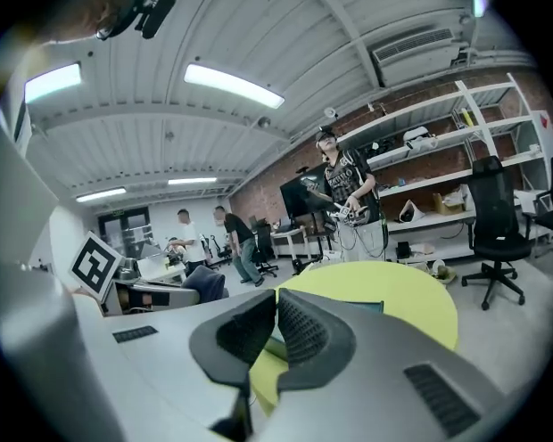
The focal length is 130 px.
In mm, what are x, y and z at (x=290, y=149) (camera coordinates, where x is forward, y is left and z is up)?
(2927, -318, 1667)

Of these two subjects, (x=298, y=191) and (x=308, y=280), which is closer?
(x=308, y=280)

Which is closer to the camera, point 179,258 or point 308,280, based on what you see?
point 308,280

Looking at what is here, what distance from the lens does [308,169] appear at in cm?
279.3

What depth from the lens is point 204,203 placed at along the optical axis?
5187 millimetres

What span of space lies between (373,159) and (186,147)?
3.35 meters

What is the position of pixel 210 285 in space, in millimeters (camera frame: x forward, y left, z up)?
(194, 106, -104)

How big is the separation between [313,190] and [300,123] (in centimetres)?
245.7

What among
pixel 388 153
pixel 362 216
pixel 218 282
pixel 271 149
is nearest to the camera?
pixel 218 282

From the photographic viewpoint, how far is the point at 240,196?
5054 mm

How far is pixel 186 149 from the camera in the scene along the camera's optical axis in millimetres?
2429

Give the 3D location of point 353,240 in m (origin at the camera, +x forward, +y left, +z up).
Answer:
(0.967, -0.602, -0.148)

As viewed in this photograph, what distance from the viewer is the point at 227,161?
353.4cm

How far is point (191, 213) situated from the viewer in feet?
15.80

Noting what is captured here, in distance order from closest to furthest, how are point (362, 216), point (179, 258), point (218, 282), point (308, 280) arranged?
point (218, 282) < point (308, 280) < point (362, 216) < point (179, 258)

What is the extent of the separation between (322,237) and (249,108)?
283.7 centimetres

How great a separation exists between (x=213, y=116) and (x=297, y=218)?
2.60 m

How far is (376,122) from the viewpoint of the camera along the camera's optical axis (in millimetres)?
1241

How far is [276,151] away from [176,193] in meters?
3.90

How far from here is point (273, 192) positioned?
12.231 ft

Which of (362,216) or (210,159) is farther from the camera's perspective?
(210,159)

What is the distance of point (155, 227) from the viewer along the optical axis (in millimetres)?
3928

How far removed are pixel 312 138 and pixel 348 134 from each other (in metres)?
1.25
